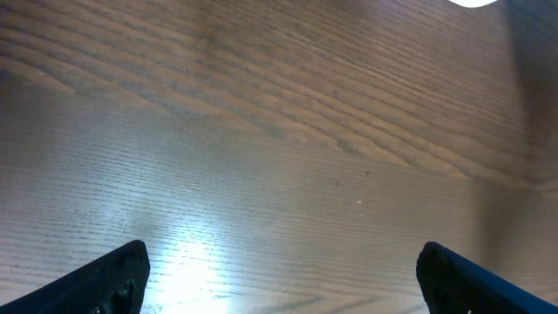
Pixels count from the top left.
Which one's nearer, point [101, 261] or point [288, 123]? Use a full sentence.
Comparing how far point [101, 261] and point [288, 123] are from the camera, the nearer is point [101, 261].
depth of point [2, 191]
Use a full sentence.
The distance from the camera to point [2, 191] is 23.0 cm.
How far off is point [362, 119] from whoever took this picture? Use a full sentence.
From the look of it, point [362, 119] is 30.5 cm from the camera.
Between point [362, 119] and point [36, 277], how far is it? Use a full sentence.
The distance from point [36, 277] to point [362, 119] is 34.5 cm.
